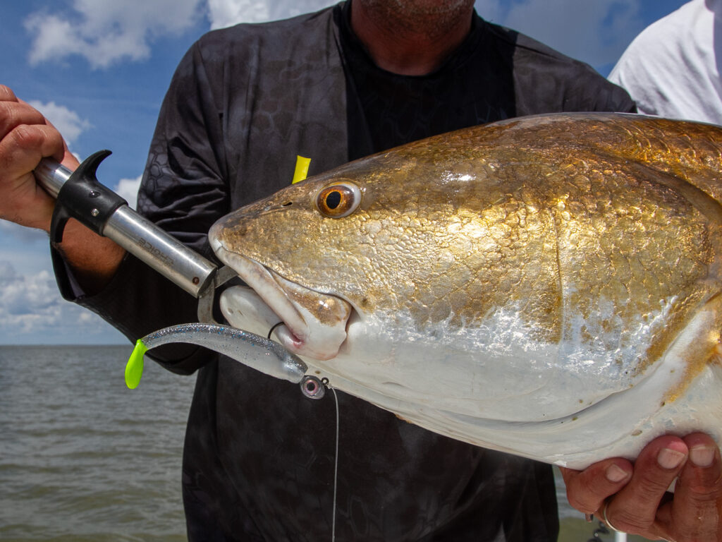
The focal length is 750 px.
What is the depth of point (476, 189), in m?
0.428
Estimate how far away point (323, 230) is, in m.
0.427
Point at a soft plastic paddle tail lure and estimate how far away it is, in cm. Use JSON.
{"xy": [230, 348], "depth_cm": 42.3}
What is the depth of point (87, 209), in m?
0.492
